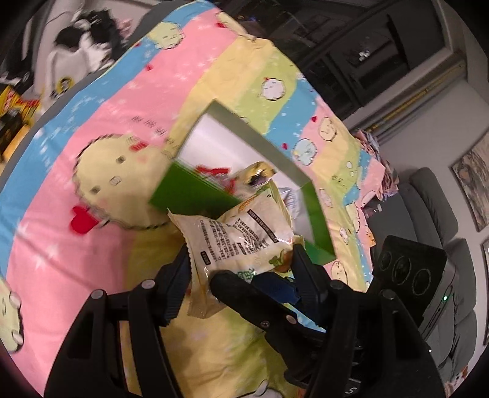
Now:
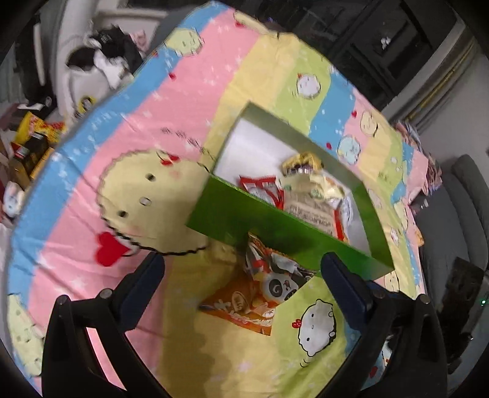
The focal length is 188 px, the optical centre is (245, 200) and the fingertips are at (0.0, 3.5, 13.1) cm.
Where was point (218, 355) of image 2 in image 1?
[172, 323]
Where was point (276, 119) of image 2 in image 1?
[236, 118]
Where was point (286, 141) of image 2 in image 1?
[243, 139]
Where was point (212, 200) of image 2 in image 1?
[172, 183]
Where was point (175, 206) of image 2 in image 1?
[140, 187]
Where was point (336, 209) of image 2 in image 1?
[283, 201]
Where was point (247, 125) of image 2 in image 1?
[209, 120]
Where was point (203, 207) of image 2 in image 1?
[164, 189]
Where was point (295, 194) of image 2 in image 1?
[245, 185]
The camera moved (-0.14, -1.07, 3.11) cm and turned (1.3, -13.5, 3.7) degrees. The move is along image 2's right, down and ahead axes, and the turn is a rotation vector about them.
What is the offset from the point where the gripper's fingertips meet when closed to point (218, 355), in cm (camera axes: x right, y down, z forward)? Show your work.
Same point in image 1: (172, 323)
Lens distortion: too large to triangulate
Depth by eye ≈ 12.7 cm
Right of the camera ≈ -2.5 cm
Down from the camera ≈ 14.2 cm
Offset = (right, down, depth) − fingertips = (-2.5, 14.2, 12.7) − (0.0, 3.5, 13.1) = (-2.5, 10.7, -0.4) cm
Between the fingers? no
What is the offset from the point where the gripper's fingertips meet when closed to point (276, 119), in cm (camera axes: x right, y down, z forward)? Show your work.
Same point in image 1: (236, 118)
Lens distortion: small
With the camera's turn undone = (236, 118) rotated by (-1.3, 13.5, -3.7) degrees = (275, 121)
Shift in y = 121 − 119 = 2 px, too small to triangulate
Depth by eye ≈ 27.6 cm
Right of the camera ≈ 4.9 cm
Down from the camera ≈ -12.8 cm
Offset = (right, down, depth) − fingertips = (4.9, -12.8, 27.6) − (0.0, 3.5, 13.1) = (4.9, -16.3, 14.5) cm
Between the fingers? no
